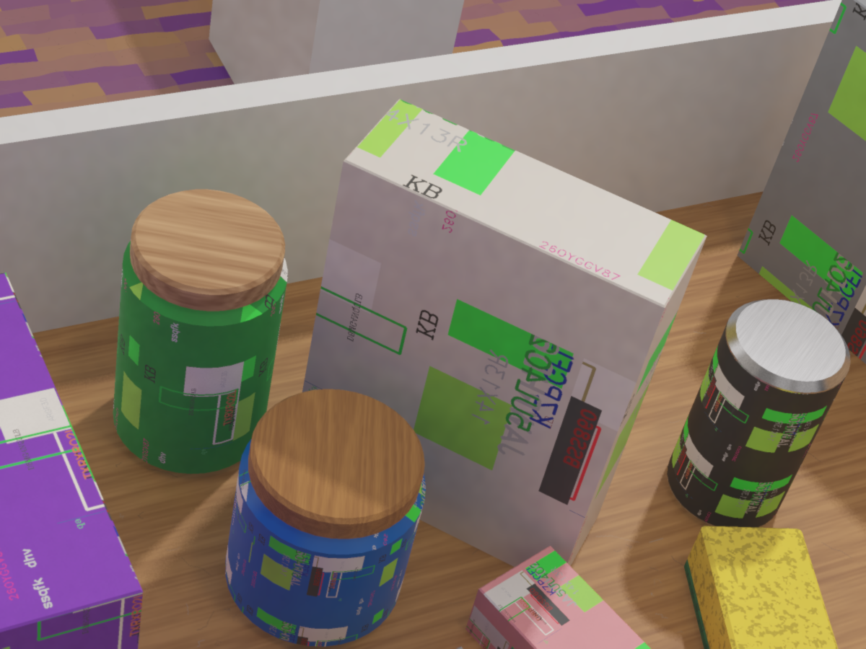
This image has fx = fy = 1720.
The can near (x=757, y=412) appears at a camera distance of 87.6 centimeters.
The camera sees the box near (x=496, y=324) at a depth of 80.0 centimeters.
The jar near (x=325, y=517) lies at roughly 77.6 centimeters from the camera.
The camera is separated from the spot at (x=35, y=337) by 95.6 centimeters.
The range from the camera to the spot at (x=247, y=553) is 81.6 centimeters.
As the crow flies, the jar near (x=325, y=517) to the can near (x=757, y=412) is 24.0 centimeters.
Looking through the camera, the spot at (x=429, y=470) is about 88.4 centimeters away.
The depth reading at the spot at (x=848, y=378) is 104.8 centimeters.
